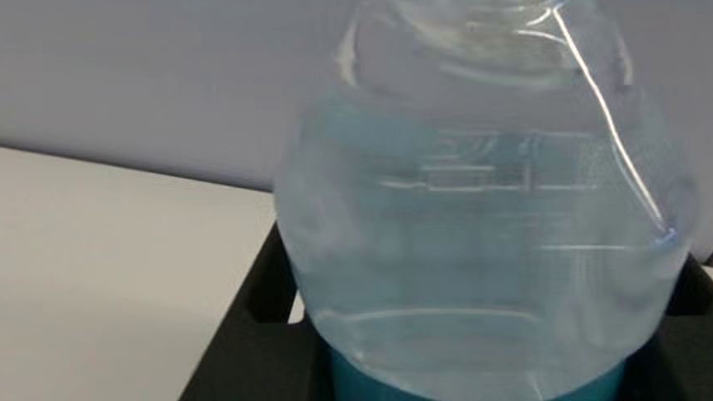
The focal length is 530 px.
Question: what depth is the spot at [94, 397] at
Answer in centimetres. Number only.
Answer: 19.3

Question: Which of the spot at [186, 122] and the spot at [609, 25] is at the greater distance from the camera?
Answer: spot at [186, 122]

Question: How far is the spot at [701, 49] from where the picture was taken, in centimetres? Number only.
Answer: 16.0

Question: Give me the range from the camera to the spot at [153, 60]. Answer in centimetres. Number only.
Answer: 21.6

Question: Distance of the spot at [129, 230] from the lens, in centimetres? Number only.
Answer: 24.2

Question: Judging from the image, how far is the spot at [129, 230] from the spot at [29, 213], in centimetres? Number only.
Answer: 4.5

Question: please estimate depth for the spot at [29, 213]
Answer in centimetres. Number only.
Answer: 24.8

